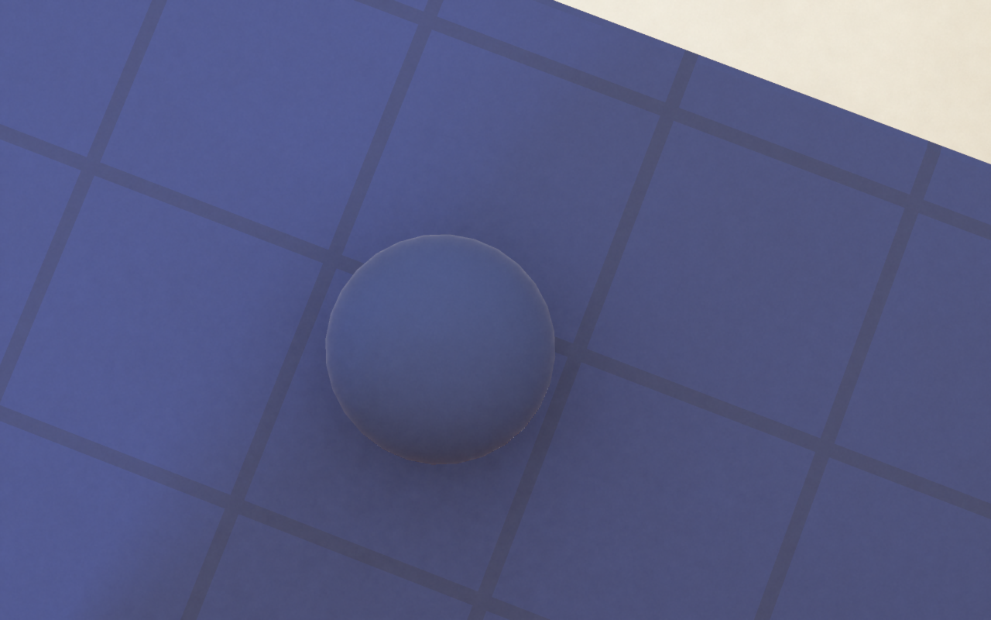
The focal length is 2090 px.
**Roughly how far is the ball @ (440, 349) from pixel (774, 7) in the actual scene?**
28.0in

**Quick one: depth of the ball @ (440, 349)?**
13.5in

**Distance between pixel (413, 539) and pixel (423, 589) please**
0.4in

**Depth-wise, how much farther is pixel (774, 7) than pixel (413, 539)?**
25.3in

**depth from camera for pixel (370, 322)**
13.7in

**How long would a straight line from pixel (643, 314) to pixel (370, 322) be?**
2.4in

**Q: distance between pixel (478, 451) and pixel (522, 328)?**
0.9in

